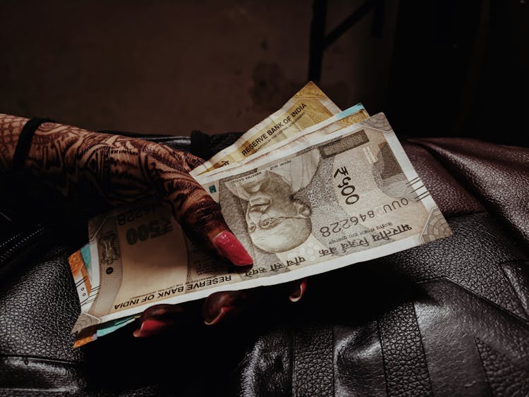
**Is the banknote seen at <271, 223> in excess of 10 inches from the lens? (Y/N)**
N

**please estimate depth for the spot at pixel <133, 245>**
7.3 inches

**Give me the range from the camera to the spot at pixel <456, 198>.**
7.3 inches

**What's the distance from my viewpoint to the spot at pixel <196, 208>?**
6.7 inches

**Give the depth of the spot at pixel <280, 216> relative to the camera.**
7.1 inches

